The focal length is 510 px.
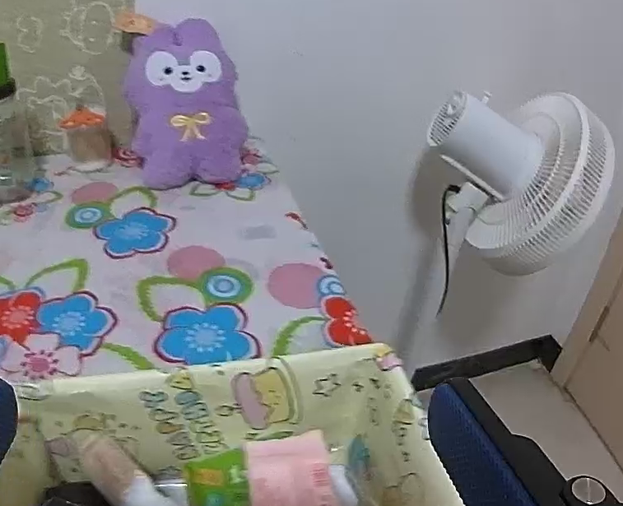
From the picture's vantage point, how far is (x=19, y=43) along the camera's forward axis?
0.542m

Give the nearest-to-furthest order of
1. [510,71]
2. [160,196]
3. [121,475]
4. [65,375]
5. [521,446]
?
[521,446] → [121,475] → [65,375] → [160,196] → [510,71]

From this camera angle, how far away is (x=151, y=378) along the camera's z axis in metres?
0.219

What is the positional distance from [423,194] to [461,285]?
28.6 cm

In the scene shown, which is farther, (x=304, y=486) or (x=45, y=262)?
(x=45, y=262)

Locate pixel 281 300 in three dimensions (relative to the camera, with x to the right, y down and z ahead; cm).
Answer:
(-2.4, 4.0, 42.3)

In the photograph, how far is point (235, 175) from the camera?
590 mm

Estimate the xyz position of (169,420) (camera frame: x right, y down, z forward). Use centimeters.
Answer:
(-6.7, 8.2, 23.0)

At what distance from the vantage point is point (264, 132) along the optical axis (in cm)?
73.1

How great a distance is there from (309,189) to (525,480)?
749mm

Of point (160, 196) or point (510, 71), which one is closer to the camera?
point (160, 196)

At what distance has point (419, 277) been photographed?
1.004 meters

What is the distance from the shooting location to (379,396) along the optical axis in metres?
0.246

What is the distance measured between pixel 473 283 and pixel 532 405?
1.520 ft

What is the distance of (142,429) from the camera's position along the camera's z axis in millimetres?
228

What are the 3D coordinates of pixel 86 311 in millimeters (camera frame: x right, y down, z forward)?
(-183, 50, 387)

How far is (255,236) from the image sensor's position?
50.0 cm

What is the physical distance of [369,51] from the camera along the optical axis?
71.2cm

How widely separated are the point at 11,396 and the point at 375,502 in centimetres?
20.0

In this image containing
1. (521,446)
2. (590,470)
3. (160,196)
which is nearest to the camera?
(521,446)

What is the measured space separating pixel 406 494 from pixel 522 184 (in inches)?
22.38

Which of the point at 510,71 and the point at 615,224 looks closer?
the point at 510,71

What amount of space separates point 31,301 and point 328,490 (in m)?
0.311
